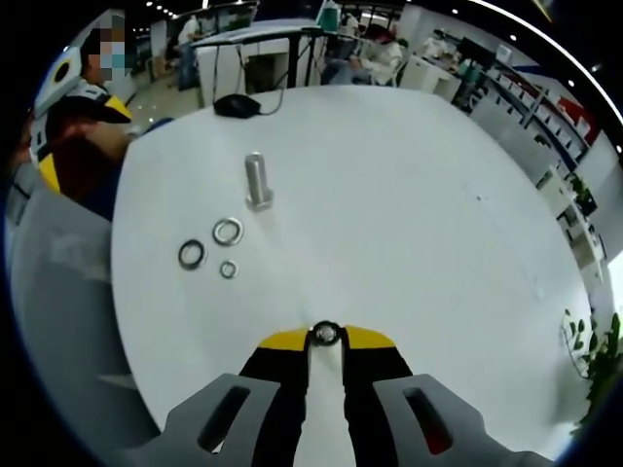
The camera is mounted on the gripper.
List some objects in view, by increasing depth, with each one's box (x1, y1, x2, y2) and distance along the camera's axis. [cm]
- silver metal bolt: [244, 153, 274, 212], 22.1 cm
- white desk: [112, 87, 590, 466], 25.8 cm
- black computer mouse: [213, 94, 261, 119], 32.4 cm

